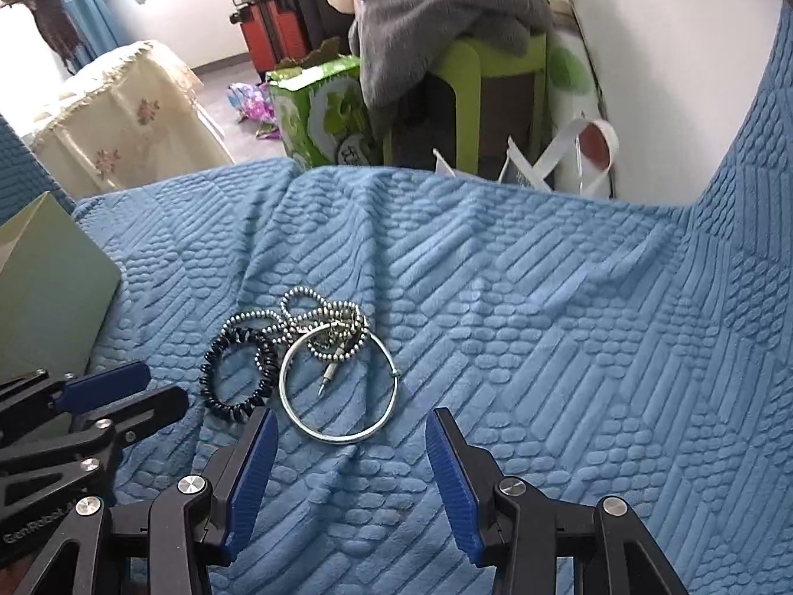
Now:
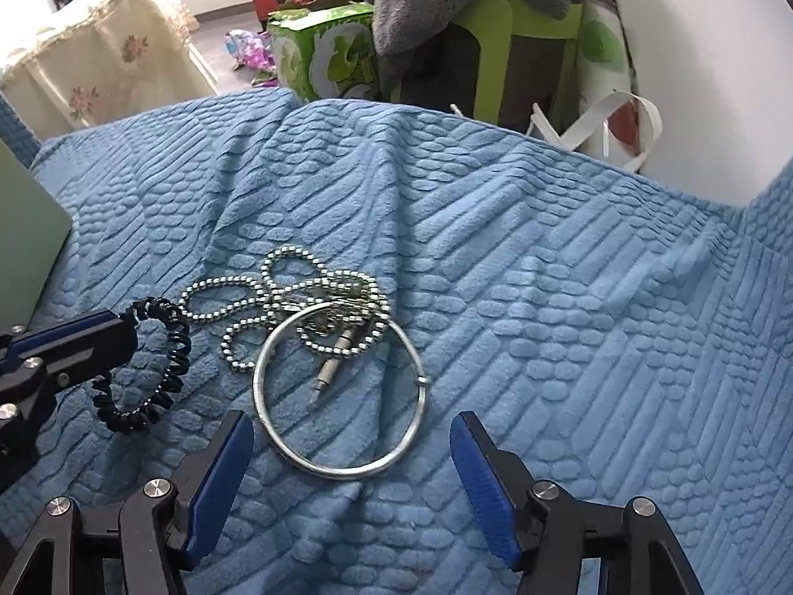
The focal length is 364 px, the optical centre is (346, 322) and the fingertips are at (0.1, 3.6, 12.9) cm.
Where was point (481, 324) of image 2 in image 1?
[439, 332]
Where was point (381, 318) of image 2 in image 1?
[363, 332]
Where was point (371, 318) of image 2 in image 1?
[356, 333]
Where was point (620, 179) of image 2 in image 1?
[565, 203]
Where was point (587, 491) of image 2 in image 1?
[533, 450]
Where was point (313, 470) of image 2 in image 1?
[322, 439]
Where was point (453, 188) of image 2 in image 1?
[419, 234]
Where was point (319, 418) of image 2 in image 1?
[325, 404]
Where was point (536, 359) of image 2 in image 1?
[483, 354]
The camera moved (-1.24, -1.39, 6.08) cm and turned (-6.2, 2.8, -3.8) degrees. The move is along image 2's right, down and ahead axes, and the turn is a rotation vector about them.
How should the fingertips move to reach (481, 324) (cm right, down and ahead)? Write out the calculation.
Match in image 1: (439, 332)
Lens distortion: small
Corrected for the turn = (439, 332) rotated by (6.2, -2.8, 3.8) degrees = (421, 298)
Disparity in x = 421 − 481 = -60 px
Pixels from centre = 421 − 346 = 75 px
Depth = (focal length × move right − pixels from centre × move ahead) ÷ disparity = (364 × (-1.24) − 75 × 6.08) ÷ (-60) = (-451.36 − 456) ÷ (-60) = -907.36 ÷ (-60) = 15.1 cm
Right of the camera ≈ 5.9 cm
Down from the camera ≈ 0.1 cm
Offset = (right, down, depth) − fingertips = (5.9, 0.1, 15.1) − (0.1, 3.6, 12.9) = (5.8, -3.5, 2.2) cm
Between the fingers? no
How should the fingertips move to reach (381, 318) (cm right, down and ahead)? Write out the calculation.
Match in image 1: (363, 332)
Lens distortion: small
Corrected for the turn = (363, 332) rotated by (6.2, -2.8, 3.8) degrees = (346, 293)
Disparity in x = 346 − 381 = -35 px
Pixels from centre = 346 − 346 = 0 px
Depth = (focal length × move right − pixels from centre × move ahead) ÷ disparity = (364 × (-1.24) − 0 × 6.08) ÷ (-35) = (-451.36 − 0) ÷ (-35) = -451.36 ÷ (-35) = 12.9 cm
Right of the camera = (x − centre x) × depth ÷ focal length = (381 − 346) × 12.9 ÷ 364 = 1.2 cm
Down from the camera = (y − centre y) × depth ÷ focal length = (318 − 322) × 12.9 ÷ 364 = -0.1 cm
Offset = (right, down, depth) − fingertips = (1.2, -0.1, 12.9) − (0.1, 3.6, 12.9) = (1.1, -3.7, 0.0) cm
Between the fingers? no
